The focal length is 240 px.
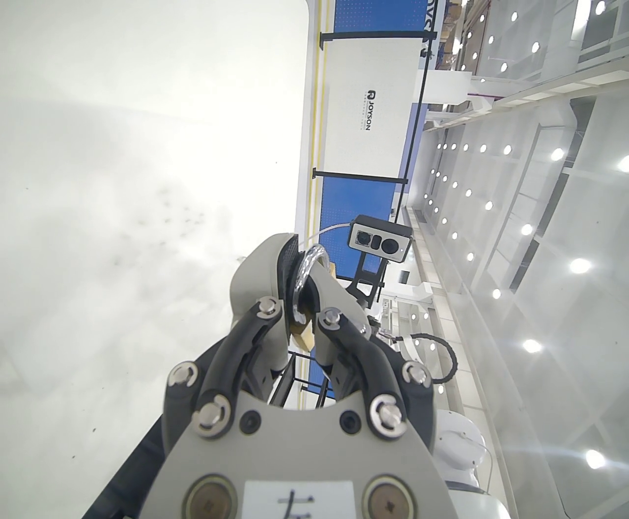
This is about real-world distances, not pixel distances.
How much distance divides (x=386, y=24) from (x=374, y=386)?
3.251 m

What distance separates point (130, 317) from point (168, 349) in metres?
0.086

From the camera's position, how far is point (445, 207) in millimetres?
6606

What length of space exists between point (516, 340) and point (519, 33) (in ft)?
18.819

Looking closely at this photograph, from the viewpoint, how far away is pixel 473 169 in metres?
5.806

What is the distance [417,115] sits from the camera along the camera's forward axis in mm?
2512

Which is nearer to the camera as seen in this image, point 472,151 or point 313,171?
point 313,171

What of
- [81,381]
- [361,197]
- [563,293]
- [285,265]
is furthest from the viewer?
[563,293]

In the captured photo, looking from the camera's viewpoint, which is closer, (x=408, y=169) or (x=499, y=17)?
(x=408, y=169)

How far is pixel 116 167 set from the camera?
0.187 m

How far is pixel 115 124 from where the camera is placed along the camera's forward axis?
0.178 m

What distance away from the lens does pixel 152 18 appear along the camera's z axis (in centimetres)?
18.1

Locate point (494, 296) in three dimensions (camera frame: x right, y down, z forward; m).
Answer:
(3.941, 0.773, 4.798)

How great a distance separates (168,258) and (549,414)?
5.532m

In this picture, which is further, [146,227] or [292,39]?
[292,39]

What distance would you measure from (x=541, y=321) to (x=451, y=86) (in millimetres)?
4389

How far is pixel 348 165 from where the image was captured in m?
2.894

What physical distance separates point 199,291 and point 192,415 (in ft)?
0.971

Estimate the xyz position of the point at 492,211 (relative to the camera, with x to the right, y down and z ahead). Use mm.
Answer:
(4165, -1083, 5108)

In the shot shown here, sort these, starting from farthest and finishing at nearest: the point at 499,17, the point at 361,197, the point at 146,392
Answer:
the point at 499,17, the point at 361,197, the point at 146,392

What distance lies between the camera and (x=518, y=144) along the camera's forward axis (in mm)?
4510

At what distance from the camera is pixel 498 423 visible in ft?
13.572

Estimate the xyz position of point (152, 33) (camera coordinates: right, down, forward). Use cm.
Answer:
(-13.4, -19.5, 18.5)
